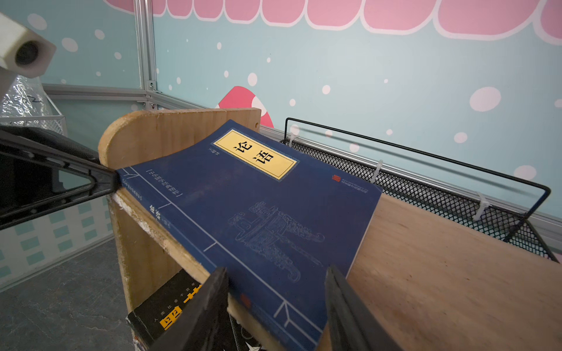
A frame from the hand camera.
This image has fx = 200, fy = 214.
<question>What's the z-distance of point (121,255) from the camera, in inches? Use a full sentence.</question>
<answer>Point (121,255) is at a depth of 7.6 inches.</answer>
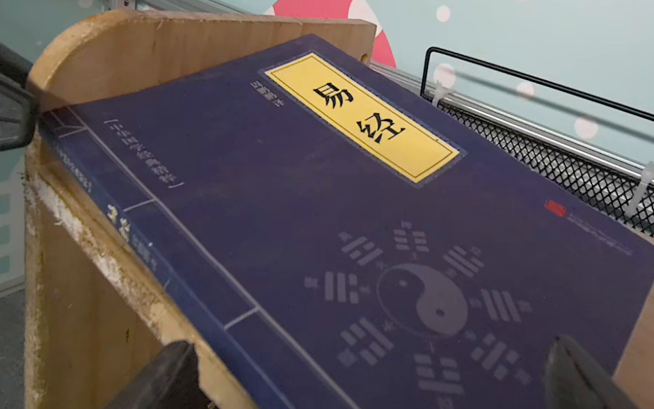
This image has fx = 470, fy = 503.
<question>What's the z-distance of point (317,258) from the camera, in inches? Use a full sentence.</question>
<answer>Point (317,258) is at a depth of 5.6 inches.</answer>
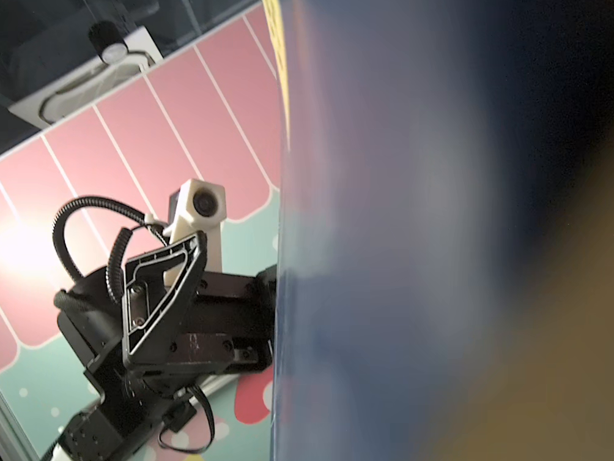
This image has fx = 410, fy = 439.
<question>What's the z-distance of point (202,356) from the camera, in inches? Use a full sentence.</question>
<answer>Point (202,356) is at a depth of 10.3 inches.</answer>
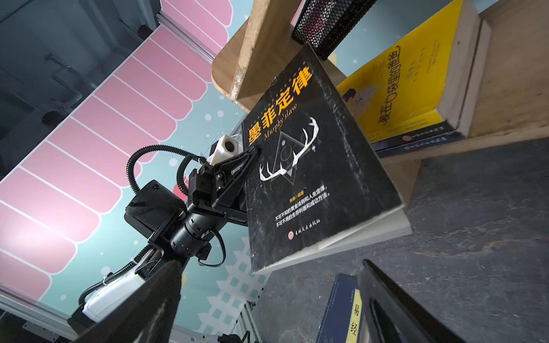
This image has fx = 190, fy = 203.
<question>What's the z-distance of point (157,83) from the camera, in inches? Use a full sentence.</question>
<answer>Point (157,83) is at a depth of 31.7 inches.</answer>
